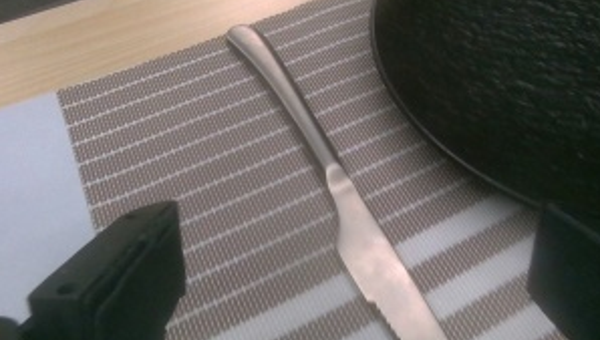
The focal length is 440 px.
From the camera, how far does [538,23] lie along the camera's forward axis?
0.745ft

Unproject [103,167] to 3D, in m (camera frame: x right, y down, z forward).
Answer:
(-0.090, -0.001, 0.204)

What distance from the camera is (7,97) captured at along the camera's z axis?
0.845 ft

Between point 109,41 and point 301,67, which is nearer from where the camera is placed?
point 301,67

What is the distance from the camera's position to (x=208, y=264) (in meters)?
0.176

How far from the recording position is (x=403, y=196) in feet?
0.618

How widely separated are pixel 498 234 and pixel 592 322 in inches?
4.13

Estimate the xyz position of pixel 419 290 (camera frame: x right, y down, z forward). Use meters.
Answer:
(0.046, 0.047, 0.165)

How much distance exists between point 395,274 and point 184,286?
3.82 inches

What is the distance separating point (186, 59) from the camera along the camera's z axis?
239 millimetres

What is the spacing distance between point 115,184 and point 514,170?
0.558 ft

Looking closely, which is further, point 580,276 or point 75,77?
point 75,77

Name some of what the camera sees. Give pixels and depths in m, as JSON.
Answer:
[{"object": "steel knife", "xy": [361, 236], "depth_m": 0.178}, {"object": "black textured plate", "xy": [580, 65], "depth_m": 0.212}, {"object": "striped placemat", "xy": [220, 218], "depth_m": 0.187}]

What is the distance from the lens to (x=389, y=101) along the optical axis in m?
0.217

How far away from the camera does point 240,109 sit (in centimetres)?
21.9

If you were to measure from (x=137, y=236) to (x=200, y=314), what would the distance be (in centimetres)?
9.5

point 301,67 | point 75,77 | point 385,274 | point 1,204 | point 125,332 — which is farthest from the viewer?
point 75,77

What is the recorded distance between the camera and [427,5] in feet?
0.749
